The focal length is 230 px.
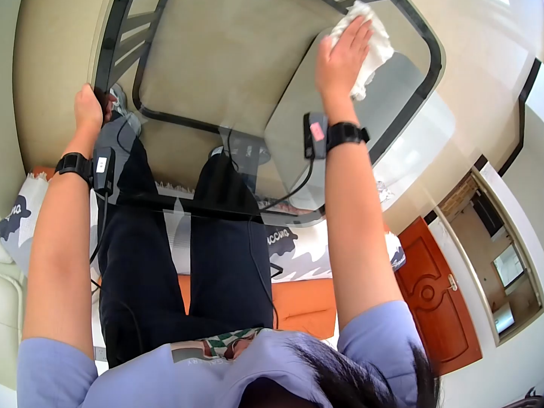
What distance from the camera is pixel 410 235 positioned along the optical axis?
215.1cm

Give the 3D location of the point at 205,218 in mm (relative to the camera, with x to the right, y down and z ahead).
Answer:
(-185, 41, 633)

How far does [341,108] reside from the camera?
0.33m

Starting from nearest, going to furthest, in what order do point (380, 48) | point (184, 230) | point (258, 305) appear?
1. point (380, 48)
2. point (258, 305)
3. point (184, 230)

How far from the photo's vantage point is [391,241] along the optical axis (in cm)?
156.7

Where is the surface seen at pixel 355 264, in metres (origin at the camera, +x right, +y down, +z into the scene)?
(0.102, 0.074, 0.260)

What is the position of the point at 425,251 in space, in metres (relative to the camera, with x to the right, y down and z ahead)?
(1.677, 0.523, 2.075)

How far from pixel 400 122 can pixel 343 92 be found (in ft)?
0.96

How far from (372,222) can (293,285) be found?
1.23m

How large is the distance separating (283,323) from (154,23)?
169.8 cm

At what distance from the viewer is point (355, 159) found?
30.6cm

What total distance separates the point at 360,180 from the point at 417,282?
2.77 metres

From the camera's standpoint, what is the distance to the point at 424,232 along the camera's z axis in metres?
2.10

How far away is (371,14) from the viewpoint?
0.27m

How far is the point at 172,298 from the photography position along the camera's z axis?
451 mm

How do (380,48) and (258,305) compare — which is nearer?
(380,48)

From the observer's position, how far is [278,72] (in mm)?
756

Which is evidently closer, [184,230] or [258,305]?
[258,305]

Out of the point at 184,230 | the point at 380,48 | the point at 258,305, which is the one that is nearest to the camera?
the point at 380,48

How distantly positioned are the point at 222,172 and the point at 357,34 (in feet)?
1.79

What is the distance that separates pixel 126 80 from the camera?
1.944 ft

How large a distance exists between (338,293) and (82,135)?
16.45 inches
